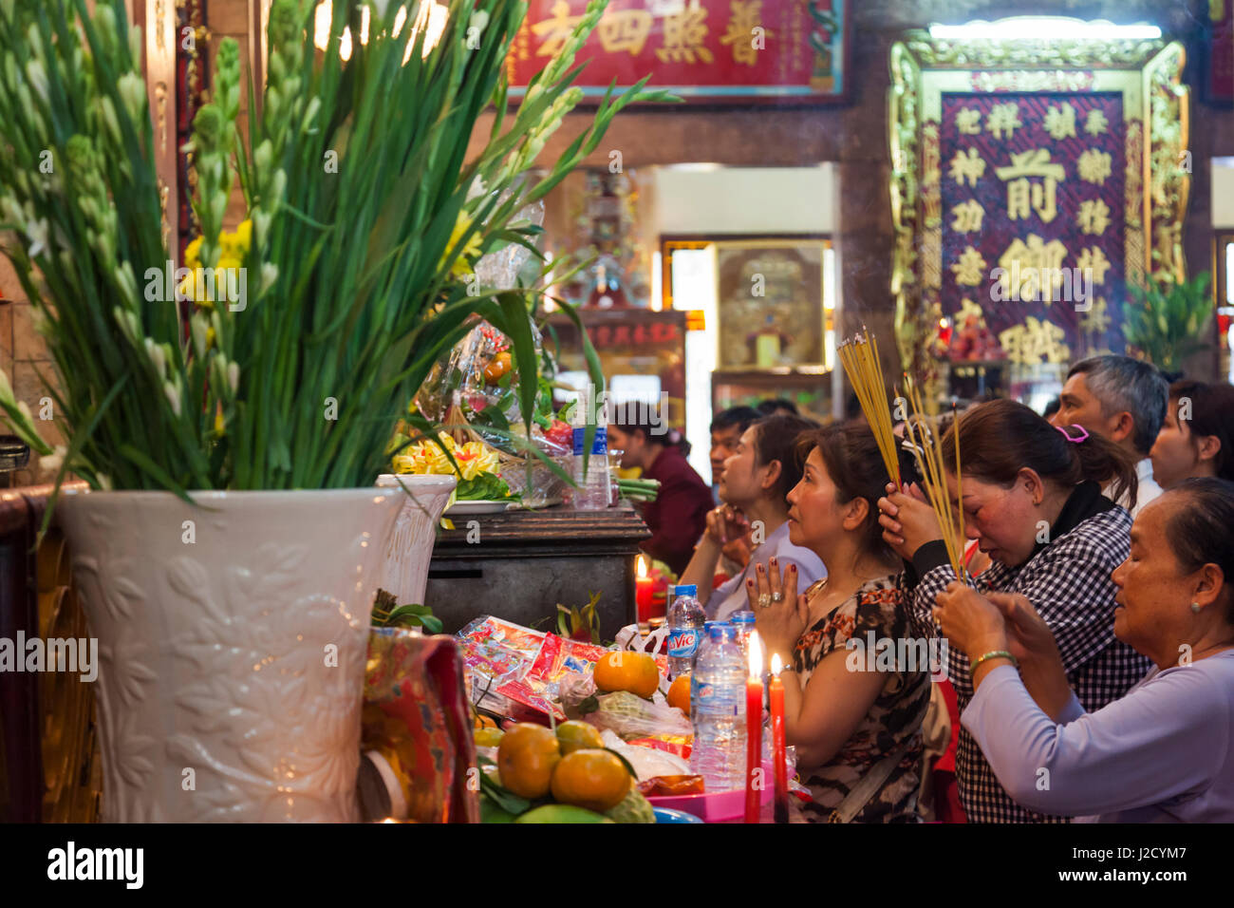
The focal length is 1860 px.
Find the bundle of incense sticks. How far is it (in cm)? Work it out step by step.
Location: (937, 472)
Edges: (907, 376), (962, 578)
Size in pixels = √((962 − 907)² + (578 − 376)²) = 209 px
True size ≈ 32.6 cm
Depth = focal length × true size / size in pixels = 1860 × 32.6 / 209 = 290.1 cm
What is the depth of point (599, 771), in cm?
193.2
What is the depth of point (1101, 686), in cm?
322.6
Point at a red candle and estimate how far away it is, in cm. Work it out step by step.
Location: (753, 731)
Edges: (753, 821), (756, 630)
Size in pixels = √((756 − 753)² + (821 − 630)²) = 191 px
True size ≈ 21.4 cm
Depth = focal length × true size / size in pixels = 1860 × 21.4 / 191 = 208.4 cm
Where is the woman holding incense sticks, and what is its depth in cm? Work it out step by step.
Location: (1027, 559)
Edges: (1019, 404), (1035, 820)
Size in pixels = √((1035 − 1019)² + (820 − 404)²) = 416 px
True size ≈ 73.3 cm
Depth = focal length × true size / size in pixels = 1860 × 73.3 / 416 = 327.7 cm
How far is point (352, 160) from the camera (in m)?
1.74
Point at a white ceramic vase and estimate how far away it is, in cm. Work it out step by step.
Location: (231, 648)
Edges: (223, 818), (234, 492)
Size in pixels = √((234 − 223)² + (818 − 492)²) = 326 px
True size ≈ 29.9 cm
Depth = focal length × true size / size in pixels = 1860 × 29.9 / 326 = 170.6 cm
